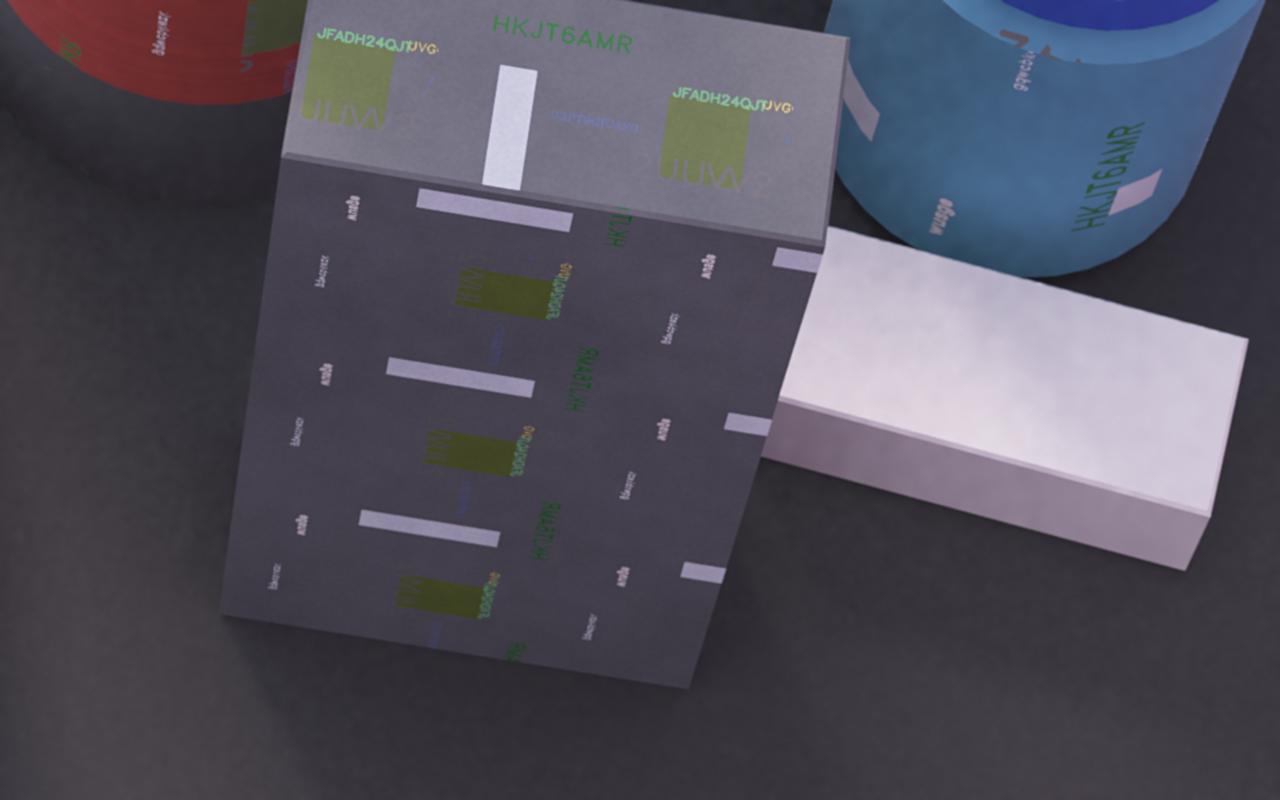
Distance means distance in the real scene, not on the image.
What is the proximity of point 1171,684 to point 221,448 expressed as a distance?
192 mm

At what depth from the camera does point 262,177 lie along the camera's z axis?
3.852 feet

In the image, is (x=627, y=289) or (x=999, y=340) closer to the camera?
(x=627, y=289)

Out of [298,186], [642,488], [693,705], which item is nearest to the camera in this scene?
[298,186]

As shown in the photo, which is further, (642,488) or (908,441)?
(908,441)

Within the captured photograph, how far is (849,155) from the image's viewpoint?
3.883 feet

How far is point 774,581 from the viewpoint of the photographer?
45.51 inches

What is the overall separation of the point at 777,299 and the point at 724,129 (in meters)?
0.032

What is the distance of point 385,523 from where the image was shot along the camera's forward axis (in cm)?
109.5

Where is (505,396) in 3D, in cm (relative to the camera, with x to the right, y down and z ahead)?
(-2.4, -0.1, 104.5)

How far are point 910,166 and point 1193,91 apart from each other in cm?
6.2

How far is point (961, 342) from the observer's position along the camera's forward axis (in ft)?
3.793

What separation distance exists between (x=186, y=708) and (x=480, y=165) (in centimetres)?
18.5

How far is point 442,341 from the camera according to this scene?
40.56 inches

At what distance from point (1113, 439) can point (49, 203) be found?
216 millimetres

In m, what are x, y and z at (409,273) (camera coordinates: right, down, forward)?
(-0.039, -0.022, 1.010)

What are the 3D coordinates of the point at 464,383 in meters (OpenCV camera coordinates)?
(-0.031, -0.003, 1.043)

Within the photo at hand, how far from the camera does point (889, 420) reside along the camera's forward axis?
1146 mm

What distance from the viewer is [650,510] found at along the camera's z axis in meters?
1.077

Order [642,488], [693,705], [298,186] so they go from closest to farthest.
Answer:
[298,186]
[642,488]
[693,705]

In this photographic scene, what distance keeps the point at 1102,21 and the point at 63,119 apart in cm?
20.9

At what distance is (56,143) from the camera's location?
1174mm
